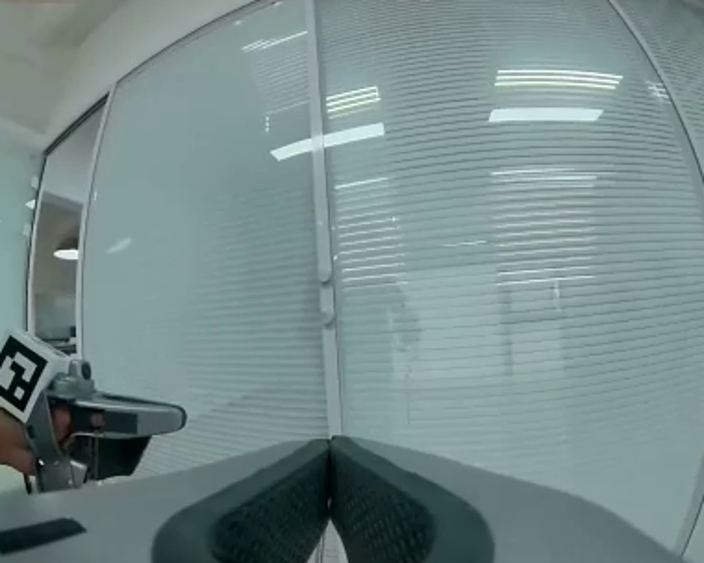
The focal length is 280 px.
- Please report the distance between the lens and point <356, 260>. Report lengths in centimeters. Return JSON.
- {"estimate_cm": 64.2}
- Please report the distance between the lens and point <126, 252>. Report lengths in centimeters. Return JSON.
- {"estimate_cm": 83.0}
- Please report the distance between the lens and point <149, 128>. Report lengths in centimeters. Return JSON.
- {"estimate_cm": 88.9}
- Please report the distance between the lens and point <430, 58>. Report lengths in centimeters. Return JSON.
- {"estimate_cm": 66.6}
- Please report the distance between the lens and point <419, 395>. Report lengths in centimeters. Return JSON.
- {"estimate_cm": 57.7}
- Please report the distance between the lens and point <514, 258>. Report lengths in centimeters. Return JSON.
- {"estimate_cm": 56.7}
